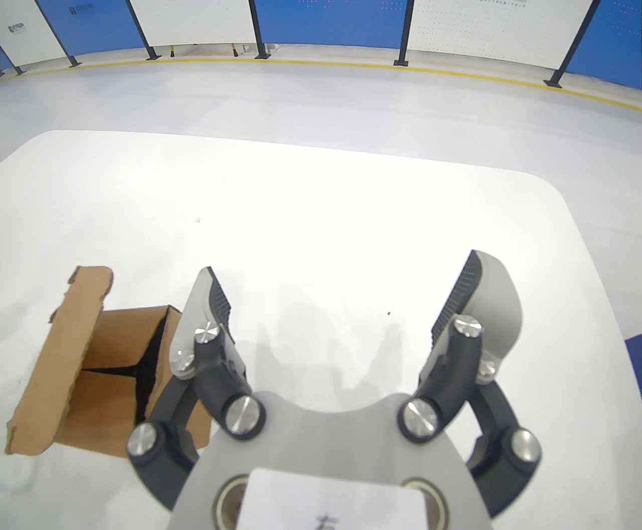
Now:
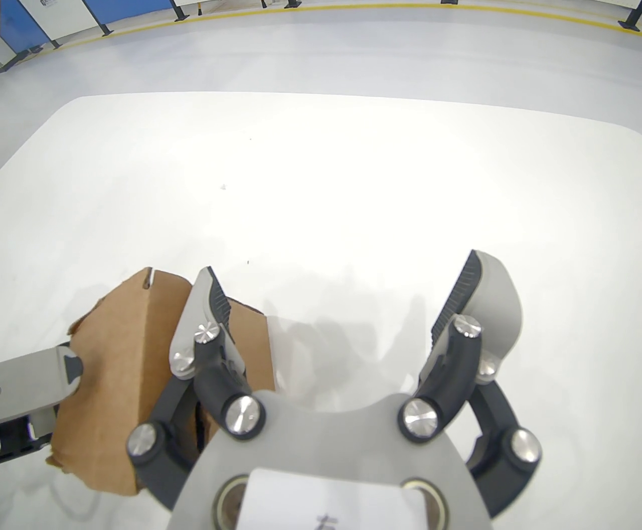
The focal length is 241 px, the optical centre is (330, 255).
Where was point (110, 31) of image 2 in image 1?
[78, 63]
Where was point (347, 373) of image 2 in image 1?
[312, 380]
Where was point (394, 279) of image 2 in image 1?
[350, 299]
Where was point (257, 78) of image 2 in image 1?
[227, 119]
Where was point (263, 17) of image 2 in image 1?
[234, 65]
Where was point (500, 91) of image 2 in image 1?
[442, 140]
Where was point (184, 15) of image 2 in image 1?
[156, 55]
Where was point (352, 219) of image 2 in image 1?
[314, 250]
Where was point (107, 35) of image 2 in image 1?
[75, 67]
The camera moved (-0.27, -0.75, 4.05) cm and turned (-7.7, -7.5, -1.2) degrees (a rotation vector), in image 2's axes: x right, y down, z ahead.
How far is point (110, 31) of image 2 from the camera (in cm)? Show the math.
In image 1: (78, 63)
Lens distortion: too large to triangulate
Depth by eye ≈ 289.1 cm
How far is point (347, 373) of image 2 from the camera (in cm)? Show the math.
In image 1: (312, 380)
Lens distortion: small
Corrected for the turn = (312, 380) rotated by (7.7, 7.5, 1.2) degrees = (342, 341)
Shift in y = 341 − 373 = -32 px
Pixels from centre = 341 − 255 = 86 px
Depth = (focal length × move down − pixels from centre × move ahead) ÷ shift = (241 × (-0.75) − 86 × 4.05) ÷ (-32) = (-180.75 − 348.3) ÷ (-32) = -529.05 ÷ (-32) = 16.5 cm
